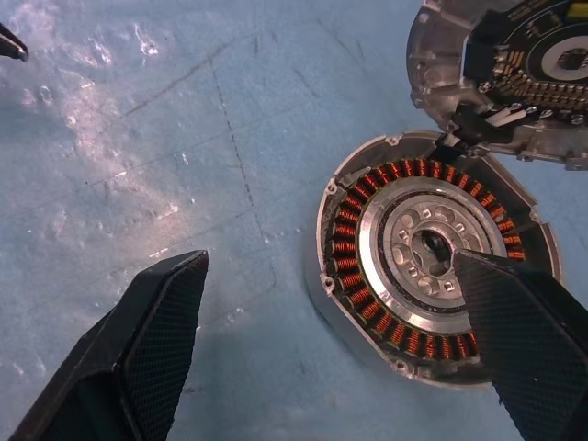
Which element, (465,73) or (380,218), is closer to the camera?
(465,73)

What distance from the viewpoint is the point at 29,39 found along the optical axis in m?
0.17

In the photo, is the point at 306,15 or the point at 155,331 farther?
the point at 306,15

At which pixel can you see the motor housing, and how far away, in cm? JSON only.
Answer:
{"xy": [432, 307], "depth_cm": 13.5}

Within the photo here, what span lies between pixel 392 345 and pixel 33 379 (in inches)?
4.91

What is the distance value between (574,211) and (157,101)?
0.23 m

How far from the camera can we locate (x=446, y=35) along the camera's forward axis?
11.4 cm

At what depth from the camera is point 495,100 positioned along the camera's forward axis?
0.399 ft

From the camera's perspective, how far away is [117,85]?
17.1cm

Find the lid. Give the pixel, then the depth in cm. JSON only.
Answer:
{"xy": [514, 74], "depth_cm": 11.3}

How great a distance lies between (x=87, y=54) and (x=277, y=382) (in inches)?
6.85

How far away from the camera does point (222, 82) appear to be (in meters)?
0.18

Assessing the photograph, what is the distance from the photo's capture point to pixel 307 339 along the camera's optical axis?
14.8 cm

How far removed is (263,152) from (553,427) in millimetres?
144

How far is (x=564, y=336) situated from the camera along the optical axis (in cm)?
6.2

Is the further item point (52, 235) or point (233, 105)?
point (233, 105)

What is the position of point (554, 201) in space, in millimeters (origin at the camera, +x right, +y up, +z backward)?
(149, 11, -201)

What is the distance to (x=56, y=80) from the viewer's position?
0.17 metres

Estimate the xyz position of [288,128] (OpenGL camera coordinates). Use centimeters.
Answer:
(-0.1, 4.7, -18.3)
